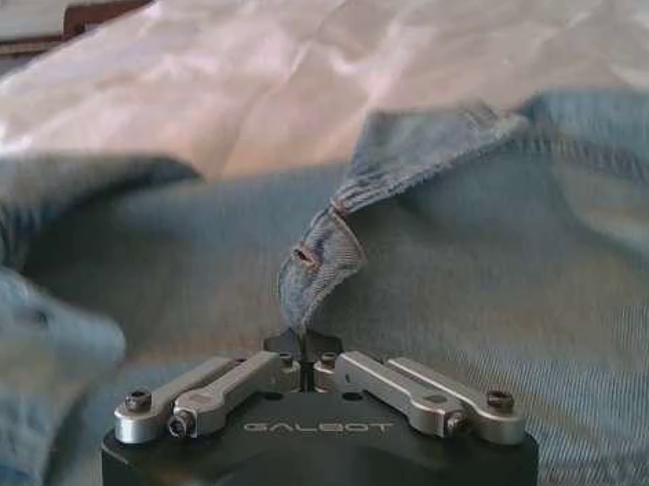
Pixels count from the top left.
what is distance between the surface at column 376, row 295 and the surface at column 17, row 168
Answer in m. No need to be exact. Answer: Just about 0.19 m.
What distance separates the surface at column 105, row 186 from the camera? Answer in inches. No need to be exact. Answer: About 11 in from the camera.
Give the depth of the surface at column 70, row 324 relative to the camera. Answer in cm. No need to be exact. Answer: I'd estimate 23 cm.
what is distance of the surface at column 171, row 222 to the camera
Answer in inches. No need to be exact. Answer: Roughly 12 in.
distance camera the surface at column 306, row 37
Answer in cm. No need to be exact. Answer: Depth: 65 cm.
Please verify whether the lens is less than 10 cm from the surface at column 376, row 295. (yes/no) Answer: No
